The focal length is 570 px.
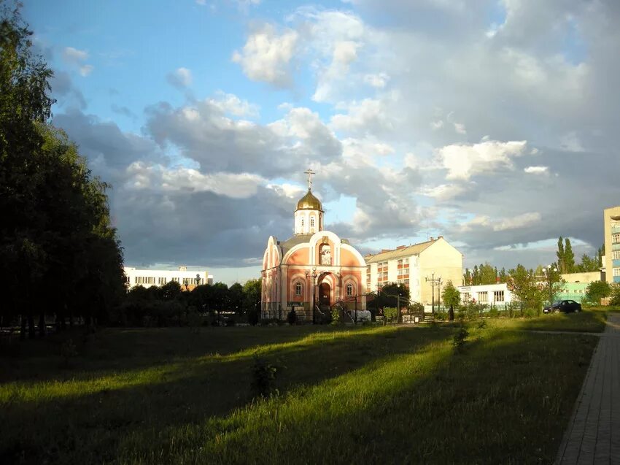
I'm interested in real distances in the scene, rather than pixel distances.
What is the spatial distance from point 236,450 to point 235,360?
35.9ft

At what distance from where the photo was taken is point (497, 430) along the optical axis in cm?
715

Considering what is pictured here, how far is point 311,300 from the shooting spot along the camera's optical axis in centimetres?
6262

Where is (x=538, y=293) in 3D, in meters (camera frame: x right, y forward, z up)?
(18.83, 47.09, -4.99)

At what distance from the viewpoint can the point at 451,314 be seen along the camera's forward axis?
46.8 metres

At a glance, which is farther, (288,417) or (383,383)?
(383,383)

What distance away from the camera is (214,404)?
9.23 m

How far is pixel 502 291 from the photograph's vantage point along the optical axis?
3054 inches

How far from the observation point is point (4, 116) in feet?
50.0

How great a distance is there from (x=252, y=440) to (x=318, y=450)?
2.86ft

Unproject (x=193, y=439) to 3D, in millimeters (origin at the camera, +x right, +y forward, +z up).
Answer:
(-1381, 6789, -2451)

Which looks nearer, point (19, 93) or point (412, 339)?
point (19, 93)

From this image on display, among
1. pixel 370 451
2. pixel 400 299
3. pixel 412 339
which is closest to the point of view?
pixel 370 451

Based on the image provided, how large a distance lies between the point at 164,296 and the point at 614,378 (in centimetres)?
6569

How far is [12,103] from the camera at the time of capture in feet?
51.9

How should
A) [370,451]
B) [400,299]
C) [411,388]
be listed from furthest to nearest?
[400,299] > [411,388] > [370,451]

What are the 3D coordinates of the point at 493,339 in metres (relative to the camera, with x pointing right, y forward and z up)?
(7.09, 22.11, -4.15)

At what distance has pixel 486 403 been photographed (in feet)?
29.0

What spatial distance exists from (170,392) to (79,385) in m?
2.32

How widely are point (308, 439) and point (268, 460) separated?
2.98 ft

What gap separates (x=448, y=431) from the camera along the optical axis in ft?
23.4

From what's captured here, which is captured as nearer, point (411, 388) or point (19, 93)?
point (411, 388)

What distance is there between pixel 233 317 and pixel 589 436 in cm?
5036
